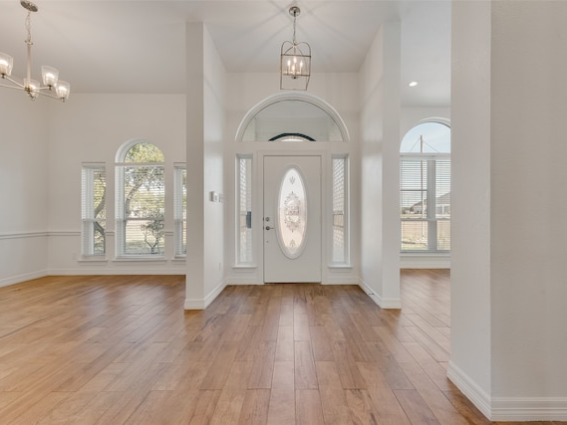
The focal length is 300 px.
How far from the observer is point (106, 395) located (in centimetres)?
180

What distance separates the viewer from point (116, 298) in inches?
160

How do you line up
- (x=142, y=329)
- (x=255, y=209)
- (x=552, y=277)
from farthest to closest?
(x=255, y=209) > (x=142, y=329) > (x=552, y=277)

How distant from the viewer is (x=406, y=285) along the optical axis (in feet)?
15.3

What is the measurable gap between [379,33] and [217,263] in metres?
3.55

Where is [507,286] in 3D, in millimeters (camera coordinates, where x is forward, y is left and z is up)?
(1522, -1158, -380)

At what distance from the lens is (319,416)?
156 centimetres

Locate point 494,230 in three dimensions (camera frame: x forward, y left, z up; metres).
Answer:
(1.53, -1.10, -0.09)

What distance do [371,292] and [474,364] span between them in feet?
7.41

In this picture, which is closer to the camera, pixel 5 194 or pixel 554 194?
pixel 554 194

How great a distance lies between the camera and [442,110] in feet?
19.9

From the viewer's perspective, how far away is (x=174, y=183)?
5.62 metres

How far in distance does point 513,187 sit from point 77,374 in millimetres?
2898

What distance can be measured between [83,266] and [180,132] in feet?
9.98

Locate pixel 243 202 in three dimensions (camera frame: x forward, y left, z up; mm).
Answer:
(4888, 638, 163)

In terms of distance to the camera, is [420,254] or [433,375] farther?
[420,254]

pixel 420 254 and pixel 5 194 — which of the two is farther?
pixel 420 254

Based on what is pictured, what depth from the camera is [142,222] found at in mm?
5763

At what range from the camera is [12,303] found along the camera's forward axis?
387 cm

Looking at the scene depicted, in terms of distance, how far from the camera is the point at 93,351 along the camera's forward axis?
2.43 m

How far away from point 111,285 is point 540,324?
17.3ft

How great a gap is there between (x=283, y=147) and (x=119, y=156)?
3192mm

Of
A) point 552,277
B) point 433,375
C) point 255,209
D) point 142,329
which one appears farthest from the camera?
point 255,209
